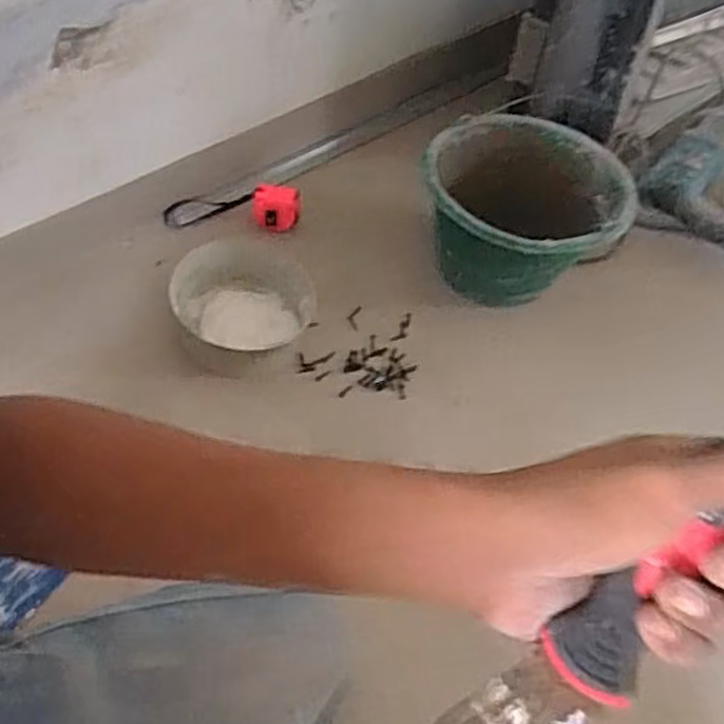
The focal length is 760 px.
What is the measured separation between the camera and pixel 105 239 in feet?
3.383

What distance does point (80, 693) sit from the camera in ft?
1.671

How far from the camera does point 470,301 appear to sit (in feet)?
3.609

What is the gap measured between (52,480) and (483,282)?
817mm

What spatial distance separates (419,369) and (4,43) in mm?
644

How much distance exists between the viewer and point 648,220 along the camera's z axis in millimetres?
1269

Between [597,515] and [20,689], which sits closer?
[597,515]

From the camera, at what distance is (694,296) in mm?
1203

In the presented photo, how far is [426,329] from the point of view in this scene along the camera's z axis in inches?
42.28

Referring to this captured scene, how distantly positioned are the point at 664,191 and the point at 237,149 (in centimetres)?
67.1

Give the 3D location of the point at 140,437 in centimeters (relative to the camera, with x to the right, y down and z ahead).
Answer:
(-10.5, 3.3, 34.6)

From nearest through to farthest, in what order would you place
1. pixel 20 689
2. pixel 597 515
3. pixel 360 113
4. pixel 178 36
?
pixel 597 515, pixel 20 689, pixel 178 36, pixel 360 113

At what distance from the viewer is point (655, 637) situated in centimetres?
29.6

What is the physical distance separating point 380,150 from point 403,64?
0.160 meters

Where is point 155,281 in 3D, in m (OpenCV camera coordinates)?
(-0.314, -0.125, 1.098)

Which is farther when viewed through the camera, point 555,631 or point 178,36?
point 178,36

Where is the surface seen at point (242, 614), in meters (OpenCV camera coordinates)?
(-0.103, 0.200, 0.633)

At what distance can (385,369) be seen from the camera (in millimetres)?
1032

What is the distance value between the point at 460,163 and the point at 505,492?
883 millimetres

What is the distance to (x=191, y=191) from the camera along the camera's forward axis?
1.107m

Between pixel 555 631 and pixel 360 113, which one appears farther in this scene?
pixel 360 113

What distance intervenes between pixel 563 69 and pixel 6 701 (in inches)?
44.26

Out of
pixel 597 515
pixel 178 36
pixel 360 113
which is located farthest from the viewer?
pixel 360 113
